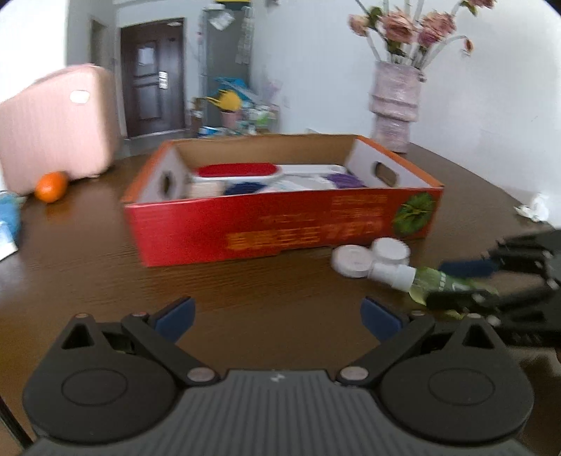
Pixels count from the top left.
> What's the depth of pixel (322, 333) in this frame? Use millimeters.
Its depth is about 182 millimeters.
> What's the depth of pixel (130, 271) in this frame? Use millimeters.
About 227 millimeters.
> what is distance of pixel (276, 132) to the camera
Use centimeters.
The depth is 208.9 centimeters.
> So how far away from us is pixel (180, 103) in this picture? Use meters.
Pixel (180, 103) sits about 3.948 meters away.
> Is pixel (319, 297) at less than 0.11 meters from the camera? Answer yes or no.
no
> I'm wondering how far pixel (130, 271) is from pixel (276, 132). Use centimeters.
Straight line: 206.7 centimeters.
